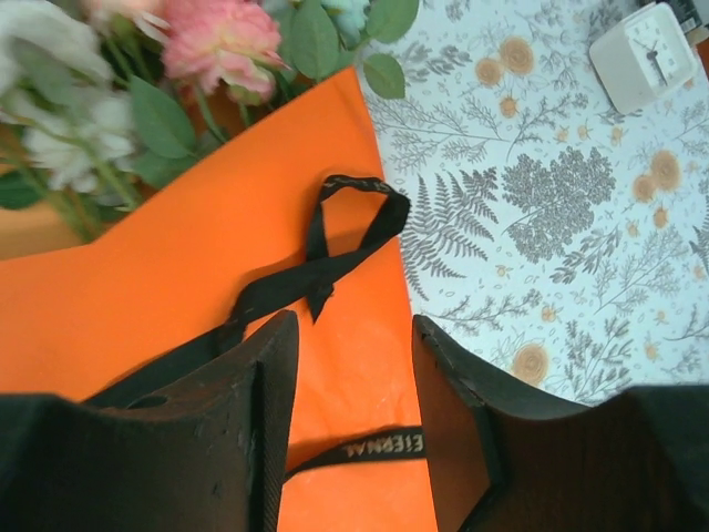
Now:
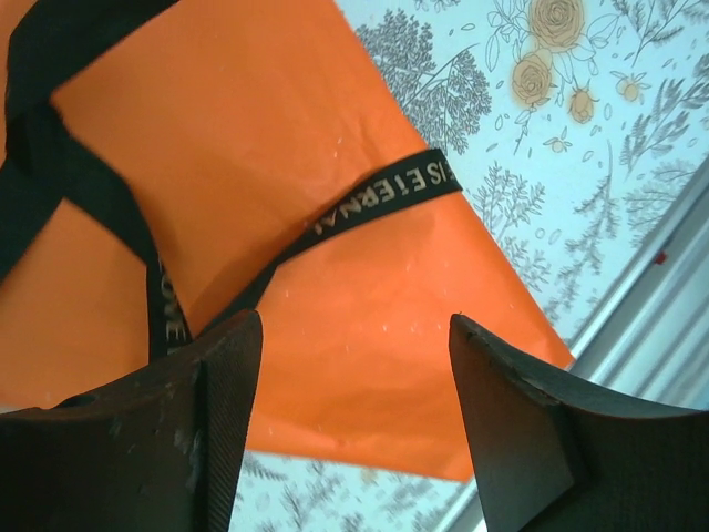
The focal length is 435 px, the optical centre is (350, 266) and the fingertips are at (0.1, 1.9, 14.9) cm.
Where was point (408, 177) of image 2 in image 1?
[413, 440]
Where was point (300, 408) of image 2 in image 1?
out of view
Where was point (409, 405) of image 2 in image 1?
out of view
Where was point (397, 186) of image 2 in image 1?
[405, 444]
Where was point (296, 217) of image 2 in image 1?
[337, 434]
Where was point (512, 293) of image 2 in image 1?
out of view
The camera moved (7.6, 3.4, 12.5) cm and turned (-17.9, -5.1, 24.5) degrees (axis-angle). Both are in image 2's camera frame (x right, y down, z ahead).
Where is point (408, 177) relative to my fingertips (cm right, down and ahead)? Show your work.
Same point in image 1: (413, 440)
Lens distortion: small
With the camera's turn undone = (413, 440) rotated by (17.9, 5.1, -24.5) degrees = (484, 254)
Parallax in y = 254 − 177 = 77 px
Pixels from centre = 254 − 266 = -12 px
Depth = (focal length × move down − pixels from centre × move ahead) ÷ parallax = (435 × 3.4 − (-12) × 12.5) ÷ 77 = (1479 − (-150)) ÷ 77 = 1629 ÷ 77 = 21.2 cm
Right of the camera = (x − centre x) × depth ÷ focal length = (408 − 350) × 21.2 ÷ 435 = 2.8 cm
Down from the camera = (y − centre y) × depth ÷ focal length = (177 − 266) × 21.2 ÷ 435 = -4.3 cm
From the fingertips = (right, down, depth) − fingertips = (2.8, -4.3, 21.2) − (0.1, 1.9, 14.9) = (2.7, -6.2, 6.3) cm
Between the fingers? no
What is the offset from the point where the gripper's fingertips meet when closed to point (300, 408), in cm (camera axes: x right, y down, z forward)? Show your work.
Same point in image 1: out of view, so can't triangulate
Depth ≈ 22.1 cm
Right of the camera = (x − centre x) × depth ÷ focal length = (300 − 350) × 22.1 ÷ 435 = -2.5 cm
Down from the camera = (y − centre y) × depth ÷ focal length = (408 − 266) × 22.1 ÷ 435 = 7.2 cm
From the fingertips = (right, down, depth) − fingertips = (-2.5, 7.2, 22.1) − (0.1, 1.9, 14.9) = (-2.6, 5.3, 7.2) cm
Between the fingers? no
